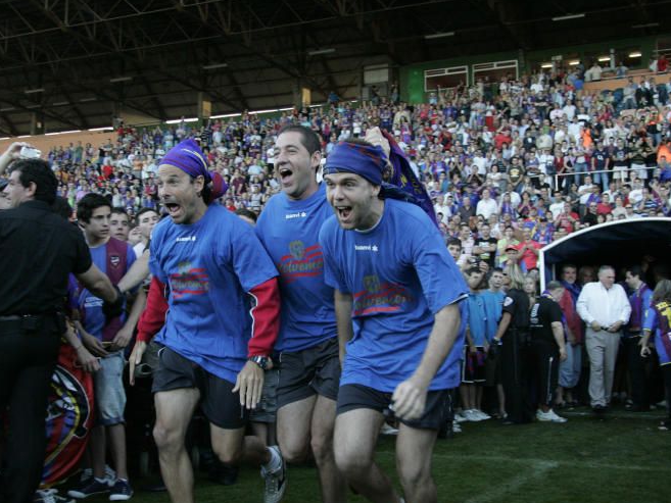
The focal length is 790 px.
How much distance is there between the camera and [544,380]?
33.0 ft

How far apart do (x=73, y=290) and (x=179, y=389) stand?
1.87 meters

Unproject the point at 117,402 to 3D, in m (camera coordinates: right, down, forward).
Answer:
(-1.58, 1.10, 5.71)

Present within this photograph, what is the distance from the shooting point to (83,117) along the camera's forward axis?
4147 cm

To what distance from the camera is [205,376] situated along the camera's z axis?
14.2 feet

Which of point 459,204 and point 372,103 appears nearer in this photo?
point 459,204

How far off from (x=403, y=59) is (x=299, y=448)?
3106 centimetres

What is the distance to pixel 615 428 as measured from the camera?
9195 mm

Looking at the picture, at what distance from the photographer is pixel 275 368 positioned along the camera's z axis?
5970 mm

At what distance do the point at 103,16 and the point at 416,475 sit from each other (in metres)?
30.2

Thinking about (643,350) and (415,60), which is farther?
(415,60)

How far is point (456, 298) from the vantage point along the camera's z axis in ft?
11.5

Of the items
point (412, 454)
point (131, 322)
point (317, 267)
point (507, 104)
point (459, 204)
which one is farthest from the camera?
point (507, 104)

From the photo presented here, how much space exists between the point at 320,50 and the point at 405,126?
861 cm

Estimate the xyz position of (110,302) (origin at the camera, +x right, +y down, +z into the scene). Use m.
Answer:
(-1.53, 0.35, 5.38)

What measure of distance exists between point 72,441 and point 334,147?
9.92 feet

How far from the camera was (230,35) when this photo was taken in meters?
29.2

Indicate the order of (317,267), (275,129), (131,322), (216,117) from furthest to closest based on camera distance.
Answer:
(216,117), (275,129), (131,322), (317,267)

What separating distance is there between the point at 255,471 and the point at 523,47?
1084 inches

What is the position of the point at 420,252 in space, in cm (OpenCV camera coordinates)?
(39, 0, 363)

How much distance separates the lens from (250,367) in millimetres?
4127

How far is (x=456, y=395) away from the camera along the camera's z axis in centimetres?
1080

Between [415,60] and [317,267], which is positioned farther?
[415,60]
